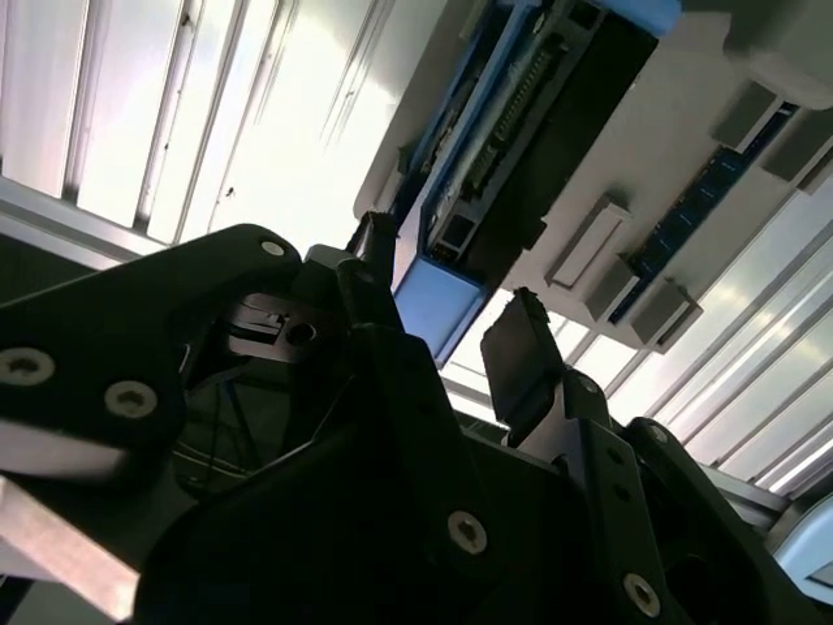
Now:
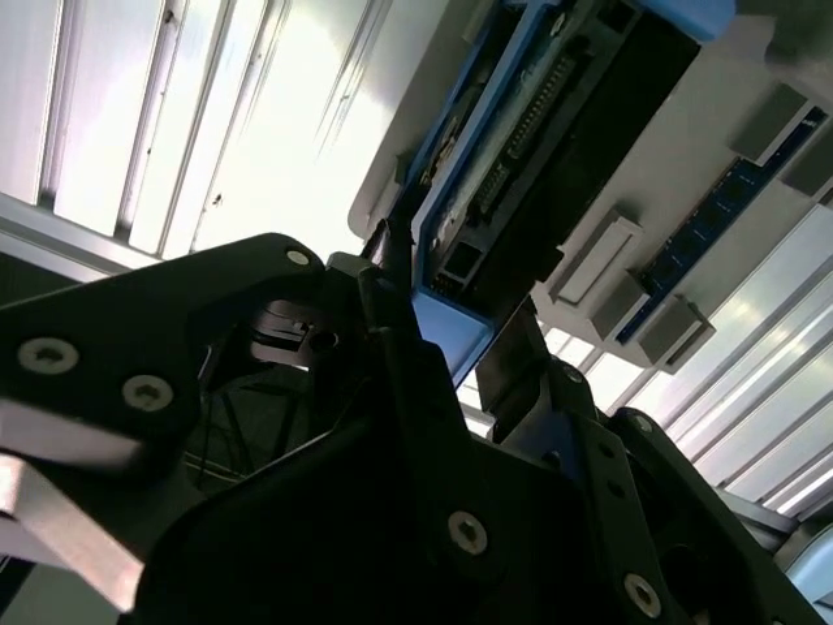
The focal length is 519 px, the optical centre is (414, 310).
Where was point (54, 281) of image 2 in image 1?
[72, 271]
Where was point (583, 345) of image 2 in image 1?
[578, 328]
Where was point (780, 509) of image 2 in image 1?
[772, 488]
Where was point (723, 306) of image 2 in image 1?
[711, 289]
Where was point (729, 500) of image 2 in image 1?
[722, 479]
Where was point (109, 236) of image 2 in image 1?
[129, 227]
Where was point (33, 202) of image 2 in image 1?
[57, 196]
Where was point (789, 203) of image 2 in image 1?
[770, 189]
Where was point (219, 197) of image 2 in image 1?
[231, 190]
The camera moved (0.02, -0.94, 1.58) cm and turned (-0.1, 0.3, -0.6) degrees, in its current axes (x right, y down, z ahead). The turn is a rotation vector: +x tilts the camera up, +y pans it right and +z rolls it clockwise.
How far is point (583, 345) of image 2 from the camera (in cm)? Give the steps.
In image 1: (578, 328)
Lens distortion: small
Corrected for the turn = (578, 328) rotated by (0.1, -0.3, 0.6) degrees = (575, 329)
Parallax in y = 329 - 345 = -16 px
Pixels from centre = 329 - 310 = 19 px
Depth = (focal length × move down - pixels from centre × move ahead) / parallax = (519 × (-0.94) - 19 × 1.58) / (-16) = (-487.86 - 30.02) / (-16) = -517.88 / (-16) = 32.4 cm
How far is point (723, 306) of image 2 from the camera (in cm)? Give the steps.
In image 1: (711, 289)
Lens distortion: small
Corrected for the turn = (711, 289) rotated by (0.1, -0.3, 0.6) degrees = (708, 291)
Parallax in x = 708 - 723 = -15 px
Pixels from centre = 708 - 414 = 294 px
Depth = (focal length × move right - pixels from centre × move ahead) / parallax = (519 × 0.02 - 294 × 1.58) / (-15) = (10.38 - 464.52) / (-15) = -454.14 / (-15) = 30.3 cm
